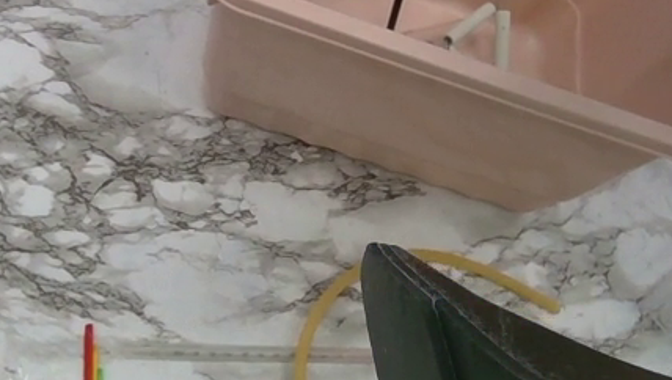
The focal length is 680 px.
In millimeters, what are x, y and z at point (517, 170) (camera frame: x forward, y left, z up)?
(437, -107, 12)

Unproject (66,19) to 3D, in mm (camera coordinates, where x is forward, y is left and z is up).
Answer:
(442, 185, 118)

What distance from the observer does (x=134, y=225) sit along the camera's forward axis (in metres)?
0.40

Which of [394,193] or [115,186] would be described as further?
[394,193]

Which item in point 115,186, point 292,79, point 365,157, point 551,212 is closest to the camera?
point 292,79

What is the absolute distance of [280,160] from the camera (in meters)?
0.45

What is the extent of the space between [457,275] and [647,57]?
178 mm

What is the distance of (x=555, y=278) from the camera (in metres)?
0.49

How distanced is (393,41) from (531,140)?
0.11m

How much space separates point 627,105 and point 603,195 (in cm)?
9.5

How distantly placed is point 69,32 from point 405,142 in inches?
9.26

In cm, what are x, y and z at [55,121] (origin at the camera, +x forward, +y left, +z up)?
(40.9, 17.8, 4.3)

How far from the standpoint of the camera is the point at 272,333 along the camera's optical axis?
403 mm

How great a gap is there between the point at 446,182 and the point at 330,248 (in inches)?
3.73

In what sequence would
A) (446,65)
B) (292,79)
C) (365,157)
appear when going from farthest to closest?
(365,157), (292,79), (446,65)

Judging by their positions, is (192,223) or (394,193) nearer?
(192,223)

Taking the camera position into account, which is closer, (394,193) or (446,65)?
(446,65)

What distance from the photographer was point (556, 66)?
0.55m

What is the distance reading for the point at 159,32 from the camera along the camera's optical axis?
463 mm

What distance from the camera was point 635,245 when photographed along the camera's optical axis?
52.4cm

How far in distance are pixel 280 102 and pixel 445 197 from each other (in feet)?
0.47

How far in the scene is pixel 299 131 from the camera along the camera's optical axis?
0.45m

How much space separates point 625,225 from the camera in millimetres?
529
